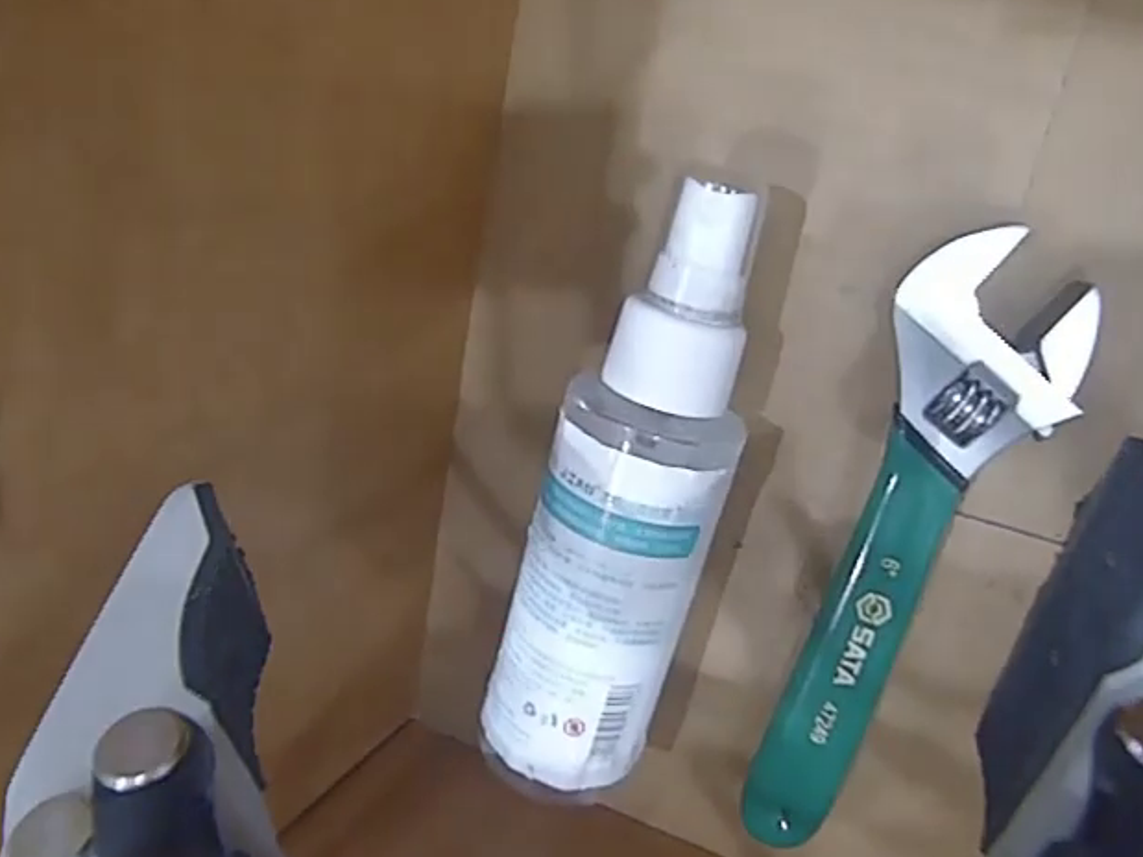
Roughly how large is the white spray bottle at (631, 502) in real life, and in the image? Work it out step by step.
Physical size: about 13.3 cm
Endpoints: (551, 794), (720, 185)
Apparent size = sqrt((720 - 551)^2 + (794 - 185)^2) = 632 px
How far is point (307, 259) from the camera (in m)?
0.157
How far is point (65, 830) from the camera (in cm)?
8.0
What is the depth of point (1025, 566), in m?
0.189
